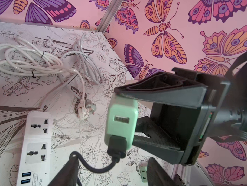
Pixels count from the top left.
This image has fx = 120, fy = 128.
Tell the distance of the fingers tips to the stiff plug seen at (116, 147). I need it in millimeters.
13
